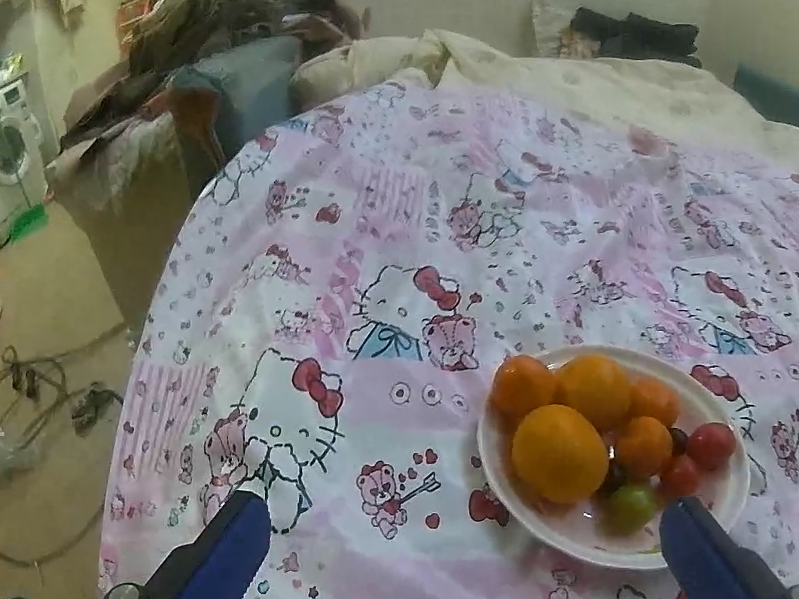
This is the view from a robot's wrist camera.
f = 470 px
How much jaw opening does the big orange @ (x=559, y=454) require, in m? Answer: 0.062m
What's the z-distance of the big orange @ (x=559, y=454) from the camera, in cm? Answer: 26.1cm
